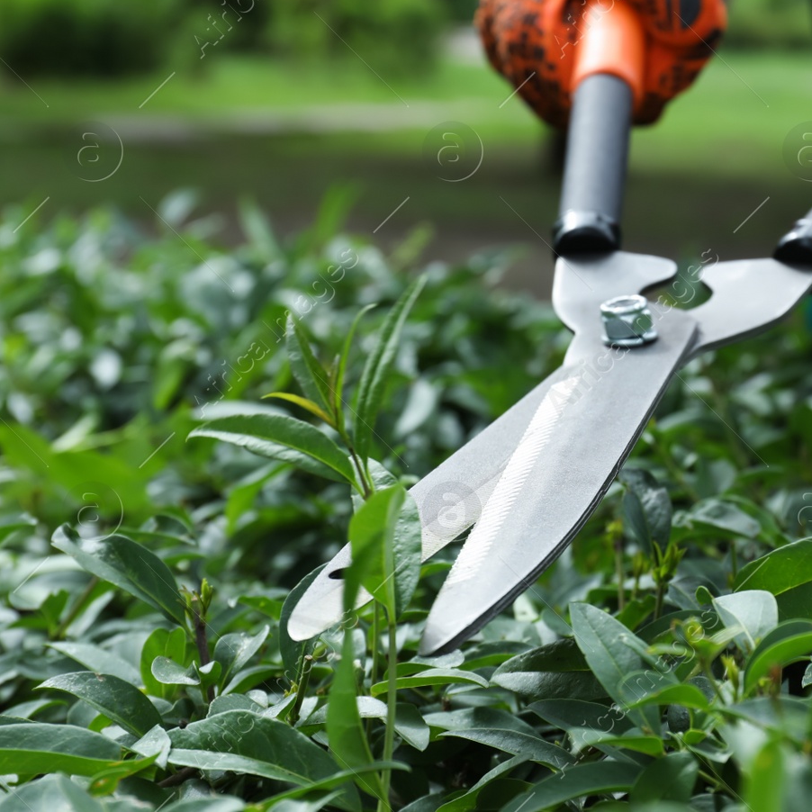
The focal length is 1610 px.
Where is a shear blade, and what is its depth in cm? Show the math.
Location: (555, 478)
Edges: (426, 654), (676, 314)
Apparent size = √((676 - 426)² + (654 - 314)²) = 422 px
Real size ≈ 15.6 cm
Depth = focal length × real size / apparent size = 1610 × 15.6 / 422 = 59.5 cm
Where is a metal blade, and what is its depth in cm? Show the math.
Location: (498, 439)
Edges: (302, 641), (642, 255)
Apparent size = √((642 - 302)² + (641 - 255)²) = 514 px
Real size ≈ 20.0 cm
Depth = focal length × real size / apparent size = 1610 × 20.0 / 514 = 62.6 cm
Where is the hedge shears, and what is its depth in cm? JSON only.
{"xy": [639, 329], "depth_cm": 68.6}
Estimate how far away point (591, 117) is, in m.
0.79
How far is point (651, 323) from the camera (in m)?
0.69
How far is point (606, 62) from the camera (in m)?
0.82
